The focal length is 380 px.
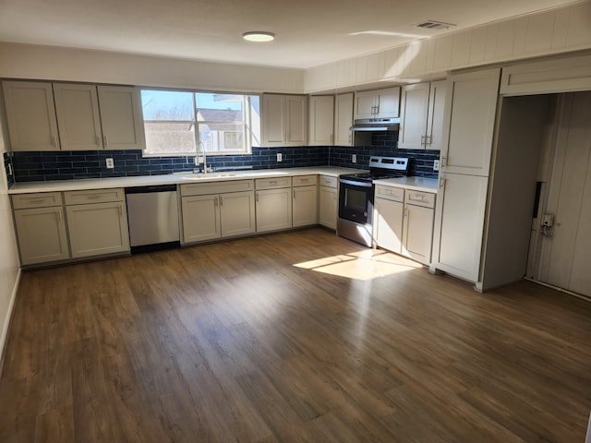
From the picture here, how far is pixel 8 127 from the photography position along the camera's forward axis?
407 centimetres

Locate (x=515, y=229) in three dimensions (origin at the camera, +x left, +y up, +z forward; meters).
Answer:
(-2.13, -0.08, 3.67)

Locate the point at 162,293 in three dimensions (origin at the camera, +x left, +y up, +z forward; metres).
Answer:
(1.27, -0.68, 3.62)

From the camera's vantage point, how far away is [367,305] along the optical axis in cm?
332

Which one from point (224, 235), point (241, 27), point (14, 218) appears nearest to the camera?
point (241, 27)

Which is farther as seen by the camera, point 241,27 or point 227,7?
point 241,27

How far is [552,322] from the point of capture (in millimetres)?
3033

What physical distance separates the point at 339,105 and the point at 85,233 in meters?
3.78

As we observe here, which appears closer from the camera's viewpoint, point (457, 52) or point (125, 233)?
point (457, 52)

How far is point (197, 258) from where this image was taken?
4.58 metres

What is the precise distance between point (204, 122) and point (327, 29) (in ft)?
8.22

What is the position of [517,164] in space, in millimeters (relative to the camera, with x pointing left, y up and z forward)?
(-2024, 518, 3465)

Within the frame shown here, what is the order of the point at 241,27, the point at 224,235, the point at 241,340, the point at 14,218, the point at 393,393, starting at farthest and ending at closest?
the point at 224,235, the point at 14,218, the point at 241,27, the point at 241,340, the point at 393,393

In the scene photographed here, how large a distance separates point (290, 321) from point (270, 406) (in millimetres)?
974

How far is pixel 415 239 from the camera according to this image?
14.0 feet

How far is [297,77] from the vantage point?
5.67 m

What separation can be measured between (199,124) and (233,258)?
2.03m

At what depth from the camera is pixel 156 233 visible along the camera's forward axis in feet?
15.6

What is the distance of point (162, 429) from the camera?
6.38 feet

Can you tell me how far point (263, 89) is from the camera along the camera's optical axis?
5.41 metres

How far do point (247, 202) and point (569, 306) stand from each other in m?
3.77

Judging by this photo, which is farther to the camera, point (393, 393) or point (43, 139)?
point (43, 139)

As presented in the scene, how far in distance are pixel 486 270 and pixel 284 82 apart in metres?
3.76
